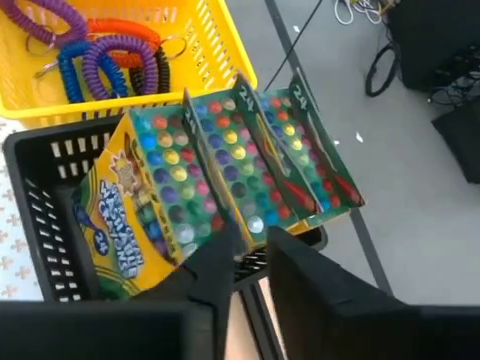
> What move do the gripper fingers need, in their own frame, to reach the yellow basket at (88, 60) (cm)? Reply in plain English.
Move the gripper 9.5 cm left, 5.7 cm up and 11.7 cm forward.
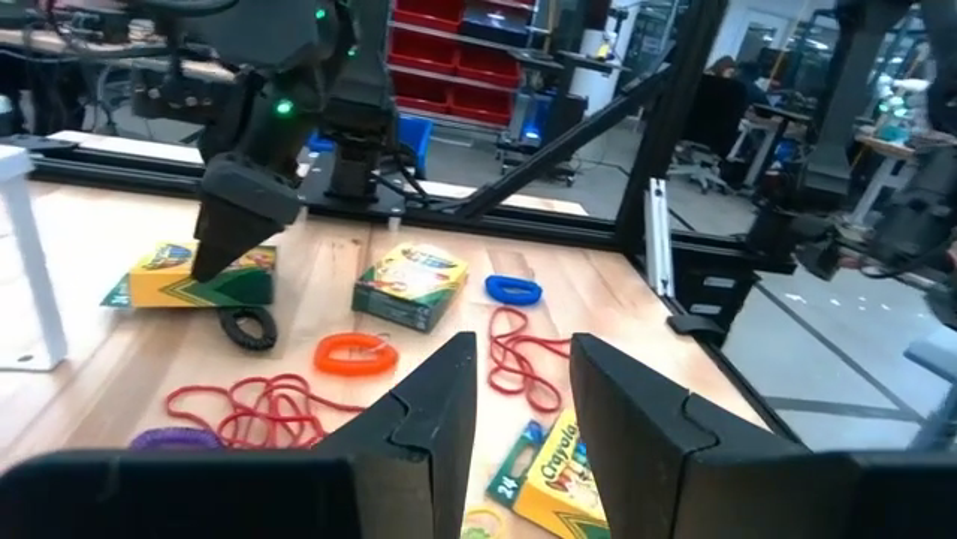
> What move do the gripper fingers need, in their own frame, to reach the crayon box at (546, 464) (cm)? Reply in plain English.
Move the gripper 2.6 cm right, 14.0 cm down and 12.5 cm forward.
